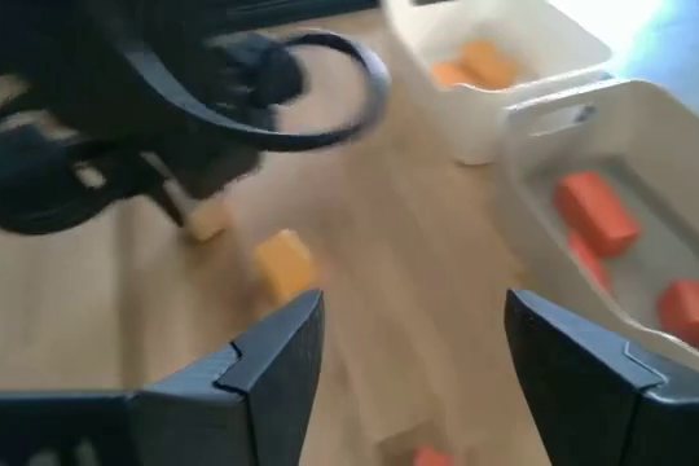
Operator: Which side border of the image, left or right, has less space between it and the red block seen at column 698, row 317?
Robot: Right.
Operator: Which way should the camera turn, left or right, for the red block seen at column 698, row 317 to still be visible after whatever is at the centre of the current view has left the frame?
Robot: Right.
